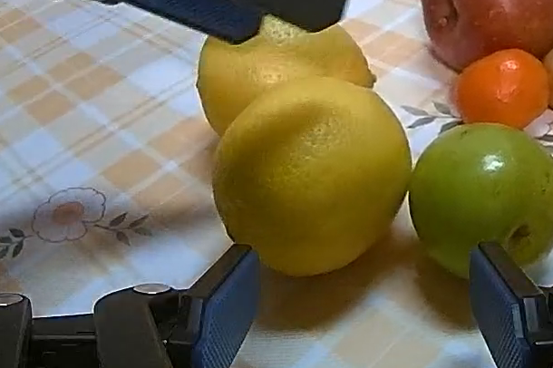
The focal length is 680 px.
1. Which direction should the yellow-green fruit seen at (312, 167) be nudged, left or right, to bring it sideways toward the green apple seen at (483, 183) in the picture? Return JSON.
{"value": "right"}
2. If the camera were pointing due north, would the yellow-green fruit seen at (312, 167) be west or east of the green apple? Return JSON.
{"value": "west"}
